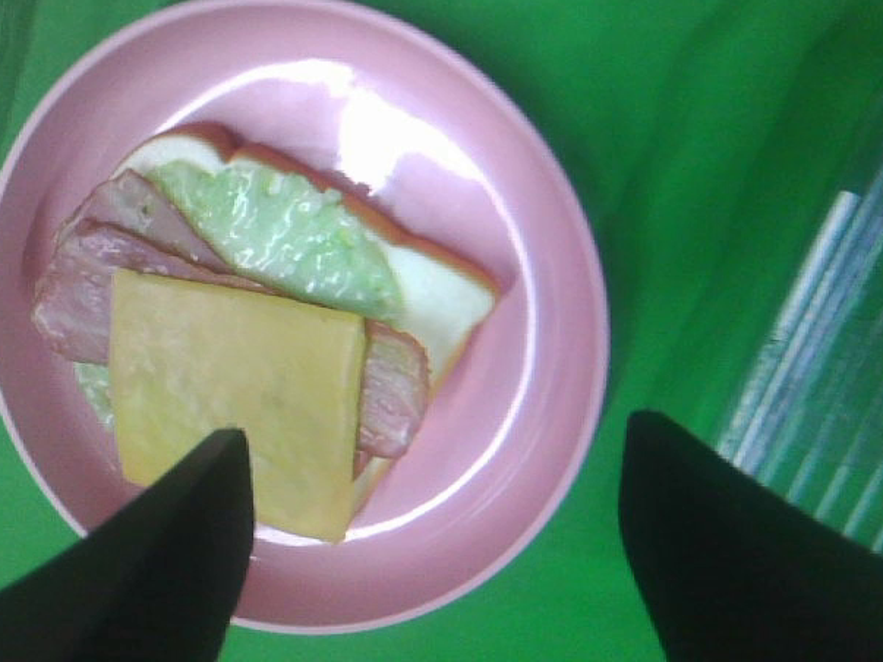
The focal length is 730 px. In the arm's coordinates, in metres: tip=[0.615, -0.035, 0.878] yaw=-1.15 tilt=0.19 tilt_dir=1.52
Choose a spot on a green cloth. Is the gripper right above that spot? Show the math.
Green cloth: at (696, 91)
Going straight down, the gripper lands at: (480, 283)
Gap right in the picture ≈ 0.064 m
Gap up in the picture ≈ 0.060 m
Picture right, in the arm's axes = (cos(yaw), sin(yaw)) = (cos(-1.15), sin(-1.15)) = (0.408, -0.913)
Picture up, in the arm's axes = (-sin(yaw), cos(yaw)) = (0.913, 0.408)
Move = gap right × picture right + gap up × picture up = 0.064 × (0.408, -0.913) + 0.060 × (0.913, 0.408) = (0.081, -0.034) m
Goal = tip + move = (0.615, -0.035) + (0.081, -0.034) = (0.696, -0.069) m
Length of the move = √(0.081² + (-0.034)²) = 0.088 m
Lined up (within 0.02 m)? 0.088 ≥ 0.02, so no
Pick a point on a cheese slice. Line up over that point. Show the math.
Cheese slice: at (208, 358)
Going straight down, the gripper lands at: (480, 283)
Gap right in the picture ≈ -0.086 m
Gap up in the picture ≈ -0.026 m
Picture right, in the arm's axes = (cos(yaw), sin(yaw)) = (cos(-1.15), sin(-1.15)) = (0.408, -0.913)
Picture up, in the arm's axes = (-sin(yaw), cos(yaw)) = (0.913, 0.408)
Move = gap right × picture right + gap up × picture up = -0.086 × (0.408, -0.913) + (-0.026) × (0.913, 0.408) = (-0.059, 0.068) m
Goal = tip + move = (0.615, -0.035) + (-0.059, 0.068) = (0.556, 0.033) m
Length of the move = √((-0.059)² + 0.068²) = 0.090 m
Lined up before moving (within 0.02 m)? 0.090 ≥ 0.02, so no
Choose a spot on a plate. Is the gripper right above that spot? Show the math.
Plate: at (318, 76)
Going straight down, the gripper lands at: (480, 283)
Gap right in the picture ≈ -0.056 m
Gap up in the picture ≈ 0.062 m
Picture right, in the arm's axes = (cos(yaw), sin(yaw)) = (cos(-1.15), sin(-1.15)) = (0.408, -0.913)
Picture up, in the arm's axes = (-sin(yaw), cos(yaw)) = (0.913, 0.408)
Move = gap right × picture right + gap up × picture up = -0.056 × (0.408, -0.913) + 0.062 × (0.913, 0.408) = (0.034, 0.076) m
Goal = tip + move = (0.615, -0.035) + (0.034, 0.076) = (0.649, 0.041) m
Length of the move = √(0.034² + 0.076²) = 0.083 m
Lined up (within 0.02 m)? 0.083 ≥ 0.02, so no
